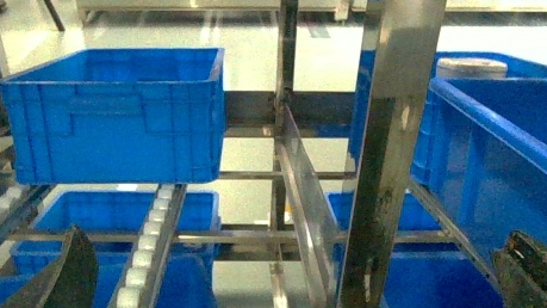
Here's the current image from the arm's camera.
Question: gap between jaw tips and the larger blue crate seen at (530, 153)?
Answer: 41.0 cm

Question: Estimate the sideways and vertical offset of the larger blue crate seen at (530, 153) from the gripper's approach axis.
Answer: 24.1 cm to the right; 15.5 cm down

